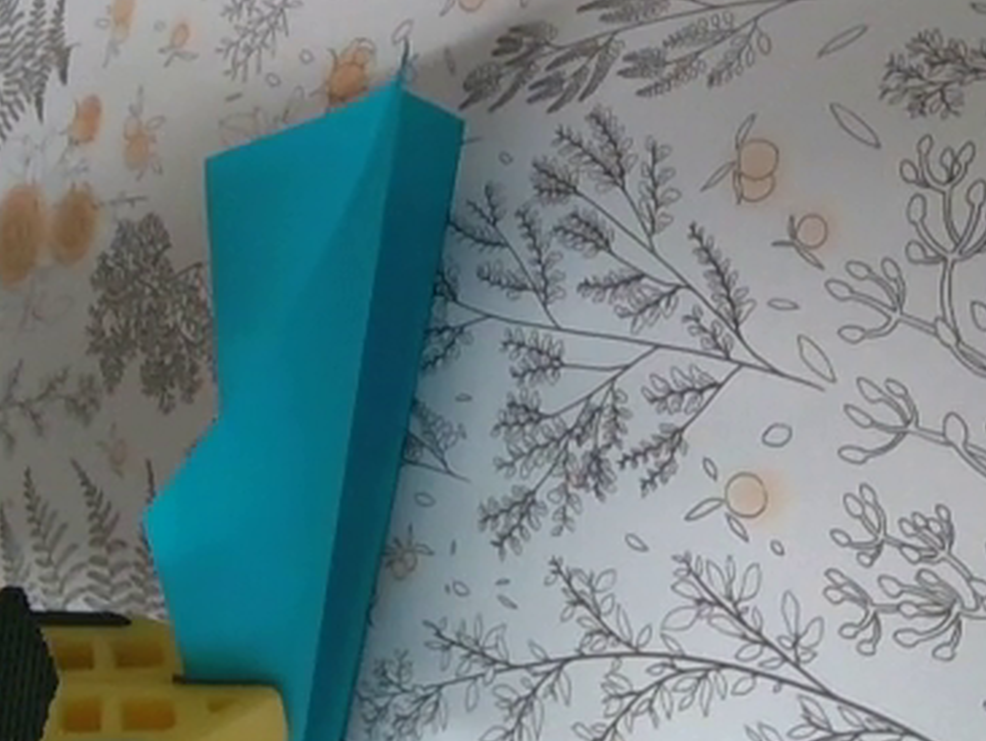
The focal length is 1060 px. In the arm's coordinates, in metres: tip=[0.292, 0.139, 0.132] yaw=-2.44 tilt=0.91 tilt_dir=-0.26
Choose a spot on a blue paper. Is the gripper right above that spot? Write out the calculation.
Blue paper: at (330, 211)
Spot straight below the gripper: (959, 568)
Offset right in the image ≈ -0.095 m
Offset up in the image ≈ 0.069 m
Image right, in the arm's axes = (cos(yaw), sin(yaw)) = (cos(-2.44), sin(-2.44)) = (-0.764, -0.645)
Image up, in the arm's axes = (-sin(yaw), cos(yaw)) = (0.645, -0.764)
Move = offset right × image right + offset up × image up = -0.095 × (-0.764, -0.645) + 0.069 × (0.645, -0.764) = (0.117, 0.009) m
New position = tip + move = (0.292, 0.139) + (0.117, 0.009) = (0.409, 0.148) m
Length of the move = √(0.117² + 0.009²) = 0.117 m
Lined up (within 0.02 m)? 0.117 ≥ 0.02, so no
